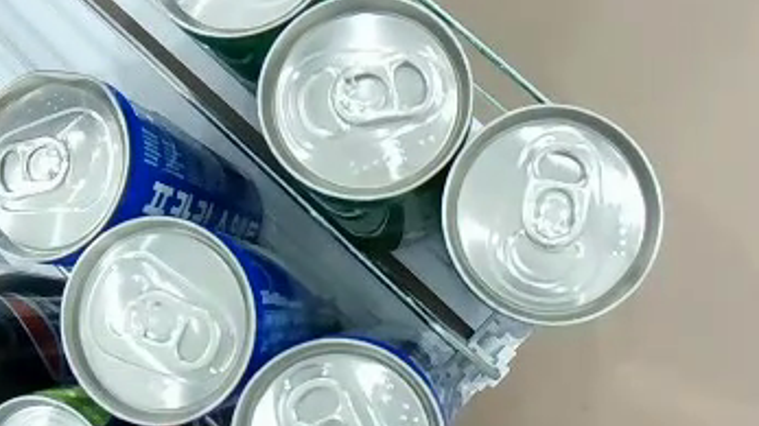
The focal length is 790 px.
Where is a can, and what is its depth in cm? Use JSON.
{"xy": [554, 208], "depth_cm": 17.8}
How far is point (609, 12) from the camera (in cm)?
31.2
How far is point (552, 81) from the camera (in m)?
0.316
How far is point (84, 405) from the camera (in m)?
0.214
